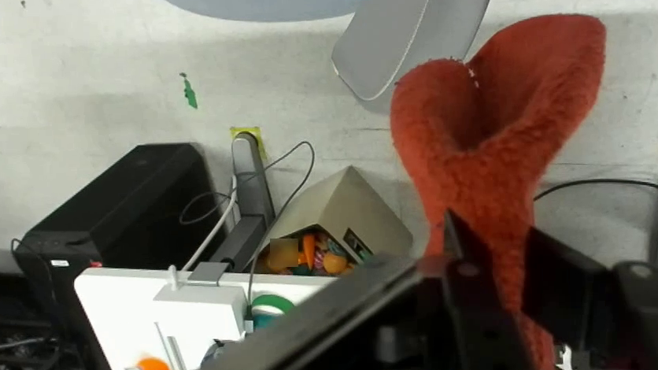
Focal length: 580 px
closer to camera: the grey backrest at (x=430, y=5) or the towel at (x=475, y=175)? I'd say the towel.
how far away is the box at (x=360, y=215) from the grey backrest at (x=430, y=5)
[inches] It's about 41 inches.
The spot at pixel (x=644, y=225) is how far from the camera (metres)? Roughly 1.32 metres from the viewpoint.
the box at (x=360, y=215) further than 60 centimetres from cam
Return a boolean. True
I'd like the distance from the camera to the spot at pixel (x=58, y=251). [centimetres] It's 125 centimetres away.
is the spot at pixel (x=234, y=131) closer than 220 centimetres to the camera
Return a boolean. True
